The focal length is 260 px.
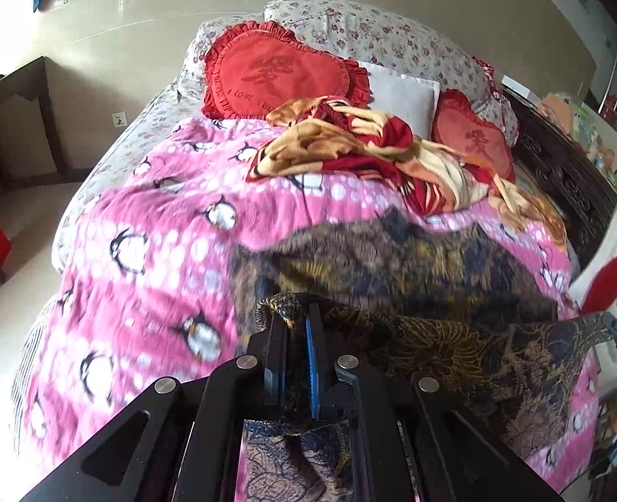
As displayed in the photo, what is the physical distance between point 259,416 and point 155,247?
233 mm

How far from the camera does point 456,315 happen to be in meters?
0.252

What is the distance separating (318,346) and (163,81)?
1.266 meters

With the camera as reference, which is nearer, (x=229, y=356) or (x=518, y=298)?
(x=229, y=356)

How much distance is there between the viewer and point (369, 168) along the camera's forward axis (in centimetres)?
33.0

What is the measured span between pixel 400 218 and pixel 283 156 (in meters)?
0.155

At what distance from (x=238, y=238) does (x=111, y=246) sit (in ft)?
0.486

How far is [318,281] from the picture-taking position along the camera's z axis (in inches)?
9.26

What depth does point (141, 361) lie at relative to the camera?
0.576 feet

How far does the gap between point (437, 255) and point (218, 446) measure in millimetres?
294

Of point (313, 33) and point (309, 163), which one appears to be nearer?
point (309, 163)

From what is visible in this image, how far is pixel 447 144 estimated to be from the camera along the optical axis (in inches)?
28.73

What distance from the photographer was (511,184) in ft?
1.697

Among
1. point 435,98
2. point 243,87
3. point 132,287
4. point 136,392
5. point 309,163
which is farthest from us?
point 435,98

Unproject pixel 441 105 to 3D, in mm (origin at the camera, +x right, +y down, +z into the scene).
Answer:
(466, -496, 722)

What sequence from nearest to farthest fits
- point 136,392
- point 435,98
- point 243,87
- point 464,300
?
point 136,392 < point 464,300 < point 243,87 < point 435,98

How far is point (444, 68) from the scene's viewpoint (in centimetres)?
66.6

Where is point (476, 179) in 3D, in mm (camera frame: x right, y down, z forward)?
(323, -134, 418)

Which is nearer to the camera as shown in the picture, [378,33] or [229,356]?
[229,356]

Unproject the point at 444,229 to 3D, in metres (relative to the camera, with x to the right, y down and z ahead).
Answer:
(0.190, -0.030, 0.333)

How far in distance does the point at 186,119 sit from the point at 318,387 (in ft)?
1.964

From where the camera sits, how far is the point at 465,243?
0.308 meters

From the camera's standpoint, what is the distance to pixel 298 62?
540mm
